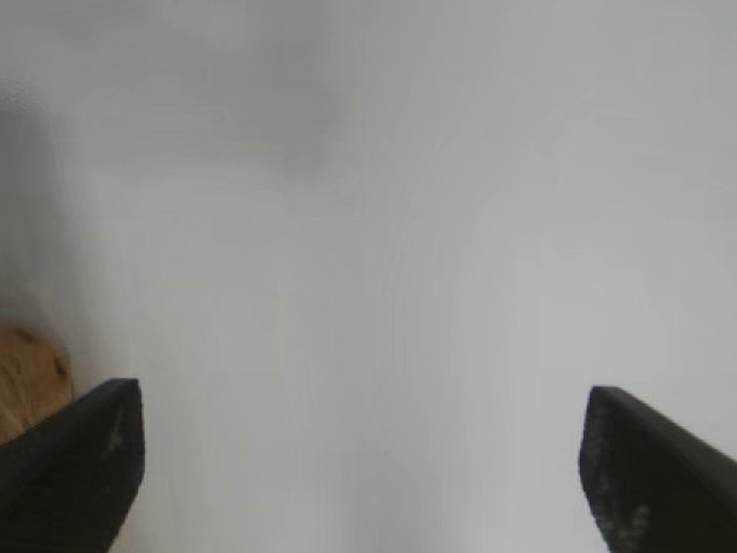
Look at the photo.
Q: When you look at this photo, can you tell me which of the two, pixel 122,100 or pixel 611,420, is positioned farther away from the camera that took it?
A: Pixel 122,100.
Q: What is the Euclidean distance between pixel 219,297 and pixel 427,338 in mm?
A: 103 millimeters.
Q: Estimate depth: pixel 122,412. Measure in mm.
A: 111 millimeters.
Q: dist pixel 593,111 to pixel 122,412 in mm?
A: 252 millimeters.
